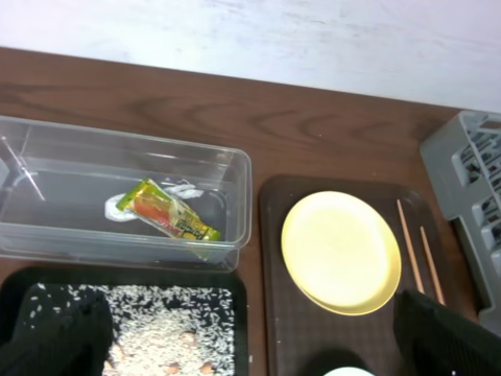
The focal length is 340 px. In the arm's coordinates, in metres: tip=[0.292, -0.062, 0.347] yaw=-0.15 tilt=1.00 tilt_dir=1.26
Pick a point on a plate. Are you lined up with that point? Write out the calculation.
Plate: at (342, 260)
Spot straight below the gripper: (173, 365)
Gap right in the picture ≈ 0.228 m
Gap up in the picture ≈ 0.141 m
Picture right, in the arm's axes = (cos(yaw), sin(yaw)) = (cos(-0.15), sin(-0.15)) = (0.989, -0.149)
Picture up, in the arm's axes = (-sin(yaw), cos(yaw)) = (0.149, 0.989)
Move = gap right × picture right + gap up × picture up = 0.228 × (0.989, -0.149) + 0.141 × (0.149, 0.989) = (0.247, 0.105) m
Target = tip + move = (0.292, -0.062) + (0.247, 0.105) = (0.539, 0.043) m
Length of the move = √(0.247² + 0.105²) = 0.268 m
Lined up (within 0.02 m)? 0.268 ≥ 0.02, so no
